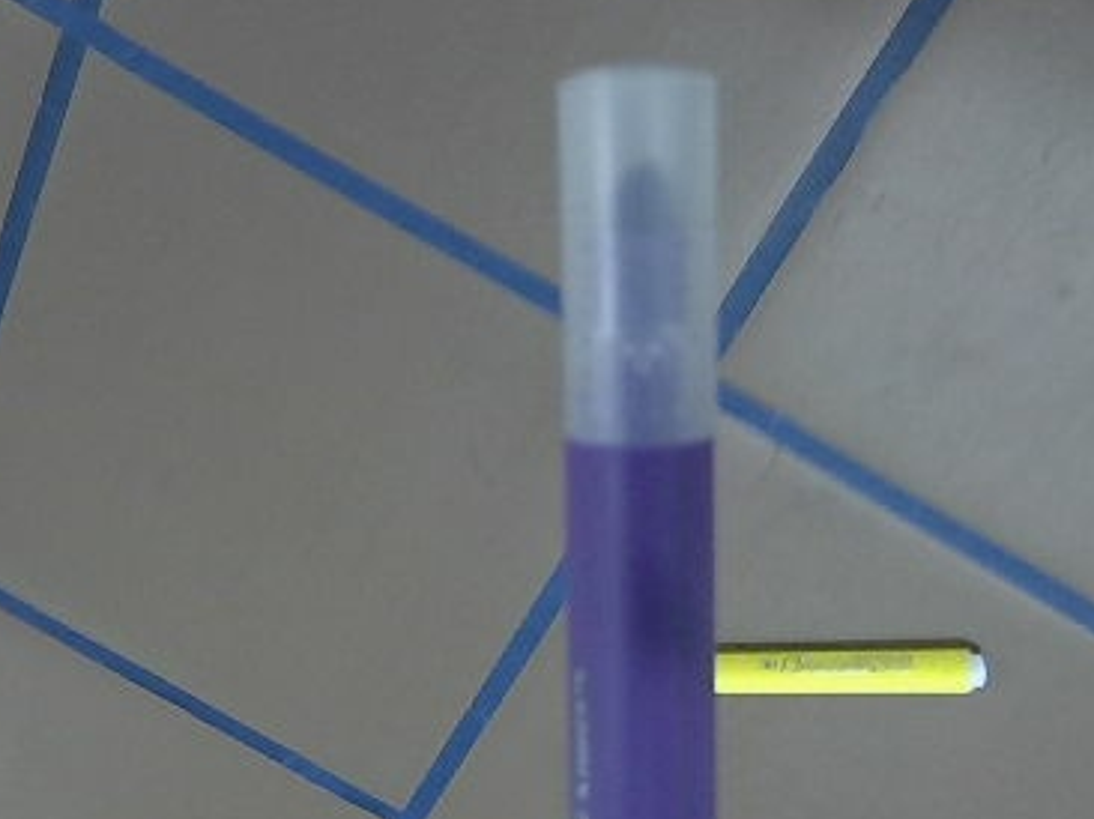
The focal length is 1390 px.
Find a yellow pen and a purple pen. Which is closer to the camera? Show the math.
Yellow pen: at (781, 668), depth ≈ 51.0 cm
Purple pen: at (635, 124), depth ≈ 13.3 cm
Compare the depths: 13.3 < 51.0
Closer to the camera: purple pen
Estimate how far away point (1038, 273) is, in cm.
43.7
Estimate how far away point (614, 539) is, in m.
0.137
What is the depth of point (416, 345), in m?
0.494
